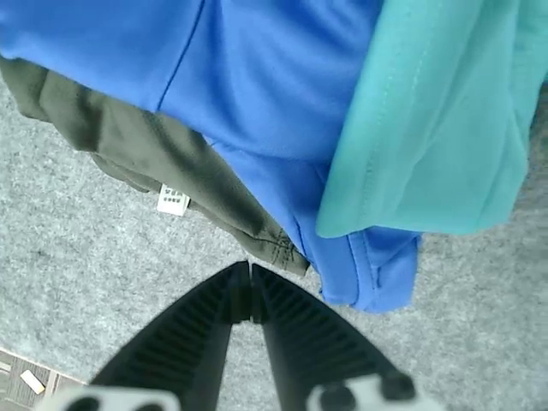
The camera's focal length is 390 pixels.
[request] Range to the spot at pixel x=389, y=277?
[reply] Looks like 189 mm.
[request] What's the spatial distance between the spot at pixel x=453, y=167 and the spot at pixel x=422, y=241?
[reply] Best guess: 73 mm.
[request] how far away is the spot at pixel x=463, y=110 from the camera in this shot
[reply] 119 mm or so.
